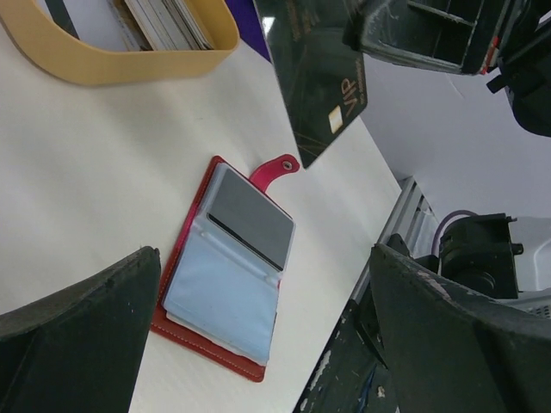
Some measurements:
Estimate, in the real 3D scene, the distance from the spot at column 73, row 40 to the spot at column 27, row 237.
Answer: 11.5 centimeters
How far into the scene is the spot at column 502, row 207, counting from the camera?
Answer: 66.6 centimeters
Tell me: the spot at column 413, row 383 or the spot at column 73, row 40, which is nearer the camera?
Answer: the spot at column 413, row 383
